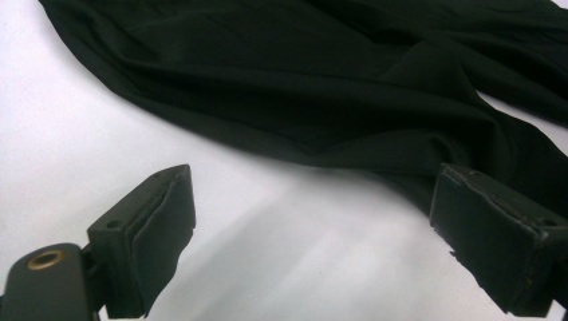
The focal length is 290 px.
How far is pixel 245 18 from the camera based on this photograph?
0.21m

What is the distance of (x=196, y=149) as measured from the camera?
157 mm

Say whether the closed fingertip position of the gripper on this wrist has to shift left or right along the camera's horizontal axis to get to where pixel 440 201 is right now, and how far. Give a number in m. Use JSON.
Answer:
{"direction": "right", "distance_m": 0.038}

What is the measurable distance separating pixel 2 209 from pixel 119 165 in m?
0.05

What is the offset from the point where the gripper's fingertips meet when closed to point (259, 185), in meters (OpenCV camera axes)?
(-0.023, 0.005, 0.038)

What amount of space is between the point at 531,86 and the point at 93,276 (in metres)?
0.28

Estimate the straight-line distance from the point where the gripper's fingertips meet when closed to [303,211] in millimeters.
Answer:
38

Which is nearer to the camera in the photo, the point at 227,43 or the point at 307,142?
the point at 307,142

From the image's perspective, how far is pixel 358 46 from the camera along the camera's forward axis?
21.6 centimetres

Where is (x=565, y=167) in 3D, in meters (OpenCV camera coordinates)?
(0.164, 0.004, 0.168)

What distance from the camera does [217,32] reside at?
0.20 metres

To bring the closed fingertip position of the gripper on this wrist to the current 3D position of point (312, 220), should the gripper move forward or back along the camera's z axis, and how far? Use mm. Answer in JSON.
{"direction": "forward", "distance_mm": 32}

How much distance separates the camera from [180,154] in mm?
154

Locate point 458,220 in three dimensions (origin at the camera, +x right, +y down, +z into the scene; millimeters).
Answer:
(49, 17, 82)

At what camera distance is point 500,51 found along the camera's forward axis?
228 millimetres

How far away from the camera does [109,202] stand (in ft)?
0.44

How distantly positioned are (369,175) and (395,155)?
2.2 centimetres

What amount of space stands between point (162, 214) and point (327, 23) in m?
0.20

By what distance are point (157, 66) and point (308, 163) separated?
0.343ft

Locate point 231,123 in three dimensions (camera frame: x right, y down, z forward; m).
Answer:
(-0.030, -0.021, 0.166)

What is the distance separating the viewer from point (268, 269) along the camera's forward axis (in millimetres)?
130

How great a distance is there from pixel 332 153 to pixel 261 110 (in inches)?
1.86

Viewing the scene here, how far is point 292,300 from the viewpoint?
125 millimetres

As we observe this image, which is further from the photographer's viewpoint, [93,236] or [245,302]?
[245,302]

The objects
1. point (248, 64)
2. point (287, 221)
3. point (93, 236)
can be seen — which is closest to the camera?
point (93, 236)

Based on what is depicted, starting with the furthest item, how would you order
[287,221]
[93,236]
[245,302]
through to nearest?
[287,221] > [245,302] > [93,236]

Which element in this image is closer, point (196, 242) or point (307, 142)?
point (196, 242)
